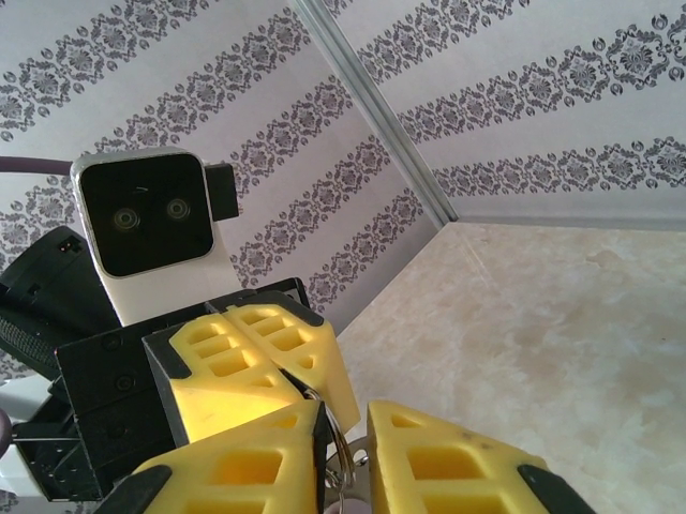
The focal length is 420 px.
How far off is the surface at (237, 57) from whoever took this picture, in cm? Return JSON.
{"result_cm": 71.3}
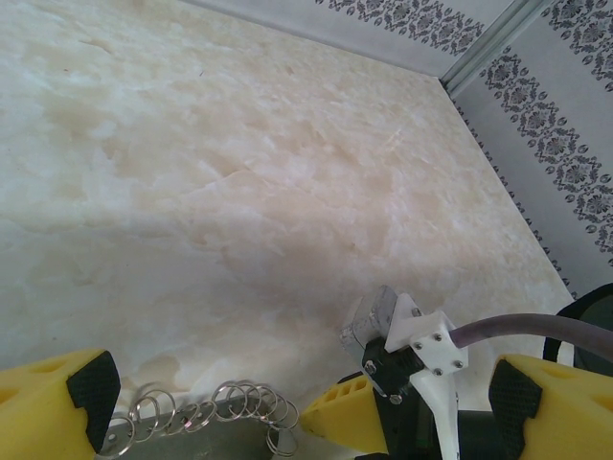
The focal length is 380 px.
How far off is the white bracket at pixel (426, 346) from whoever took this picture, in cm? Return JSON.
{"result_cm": 15.0}
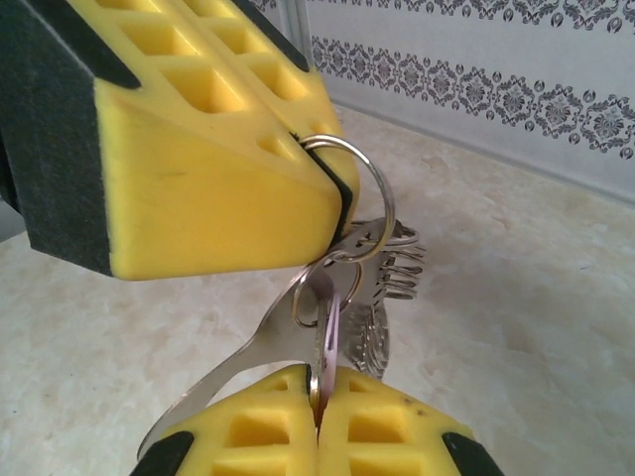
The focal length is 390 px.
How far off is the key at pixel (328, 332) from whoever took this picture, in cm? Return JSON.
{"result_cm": 8.1}
